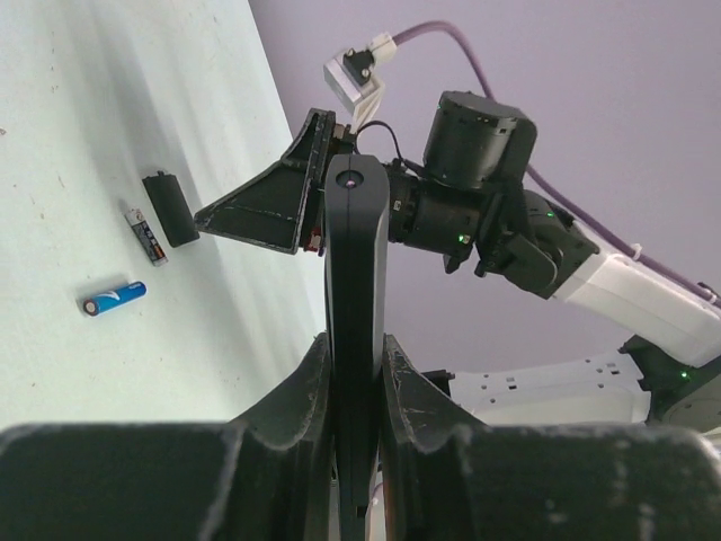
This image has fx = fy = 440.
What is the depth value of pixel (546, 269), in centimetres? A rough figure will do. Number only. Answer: 34
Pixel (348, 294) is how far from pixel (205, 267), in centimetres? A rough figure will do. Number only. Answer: 32
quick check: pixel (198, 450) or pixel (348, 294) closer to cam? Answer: pixel (198, 450)
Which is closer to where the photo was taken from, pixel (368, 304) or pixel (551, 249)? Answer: pixel (368, 304)
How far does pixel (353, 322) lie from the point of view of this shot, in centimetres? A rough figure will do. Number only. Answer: 10
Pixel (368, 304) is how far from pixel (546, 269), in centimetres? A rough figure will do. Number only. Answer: 28
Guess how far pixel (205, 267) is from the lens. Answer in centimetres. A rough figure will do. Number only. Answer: 38
